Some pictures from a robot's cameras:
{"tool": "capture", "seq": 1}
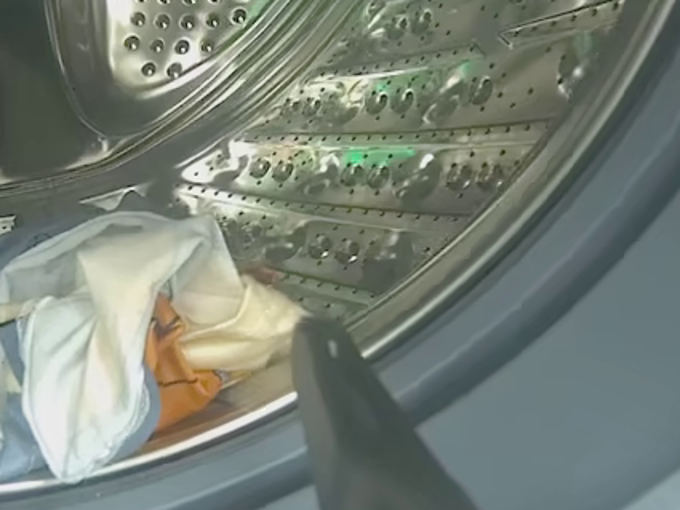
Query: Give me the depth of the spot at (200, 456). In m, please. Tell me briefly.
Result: About 0.216 metres from the camera.
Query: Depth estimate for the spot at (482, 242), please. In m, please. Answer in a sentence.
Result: The depth is 0.202 metres.
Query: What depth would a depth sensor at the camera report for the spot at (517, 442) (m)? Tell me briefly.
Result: Roughly 0.187 metres from the viewpoint.
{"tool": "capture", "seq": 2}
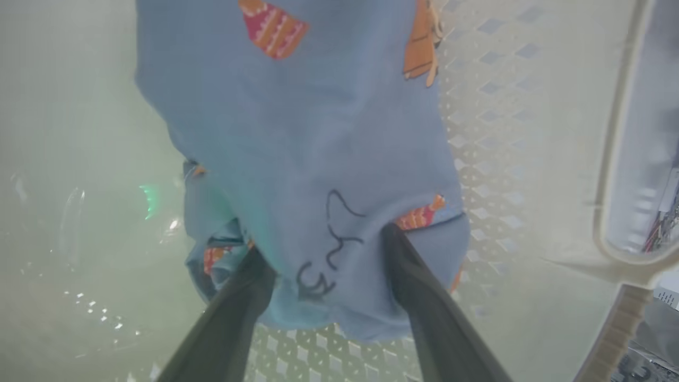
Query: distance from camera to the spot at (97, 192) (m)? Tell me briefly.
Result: Estimated at 0.160 metres.
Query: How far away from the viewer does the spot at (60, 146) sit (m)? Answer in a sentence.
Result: Its depth is about 0.147 metres.
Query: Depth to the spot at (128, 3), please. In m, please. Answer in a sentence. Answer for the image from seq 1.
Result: It's about 0.389 metres away.
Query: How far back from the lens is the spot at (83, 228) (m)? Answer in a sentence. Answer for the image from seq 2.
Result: It's about 0.160 metres away.
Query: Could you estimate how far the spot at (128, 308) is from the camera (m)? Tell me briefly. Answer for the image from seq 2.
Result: Looks like 0.177 metres.
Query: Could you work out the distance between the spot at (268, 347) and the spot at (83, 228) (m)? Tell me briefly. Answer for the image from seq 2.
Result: Approximately 0.144 metres.
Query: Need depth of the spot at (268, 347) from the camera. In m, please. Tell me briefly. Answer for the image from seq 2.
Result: Estimated at 0.172 metres.
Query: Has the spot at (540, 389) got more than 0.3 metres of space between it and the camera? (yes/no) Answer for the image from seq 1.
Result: no
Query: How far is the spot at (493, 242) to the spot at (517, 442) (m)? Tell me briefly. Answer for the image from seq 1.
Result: Straight line: 0.045 metres.
